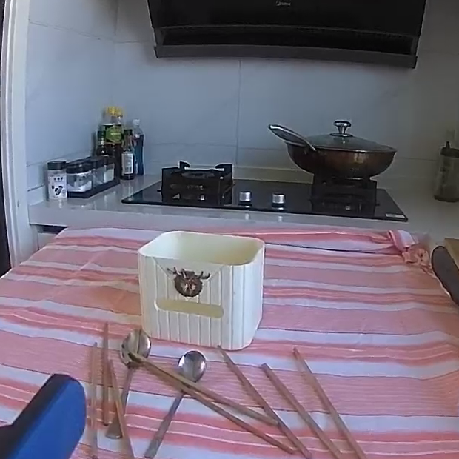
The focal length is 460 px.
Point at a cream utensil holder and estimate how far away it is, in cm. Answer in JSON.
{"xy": [198, 283], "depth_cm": 59.2}
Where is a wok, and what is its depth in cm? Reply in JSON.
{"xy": [326, 155], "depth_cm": 119.0}
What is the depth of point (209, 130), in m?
1.610
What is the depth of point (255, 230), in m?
1.046
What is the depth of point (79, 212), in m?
1.108
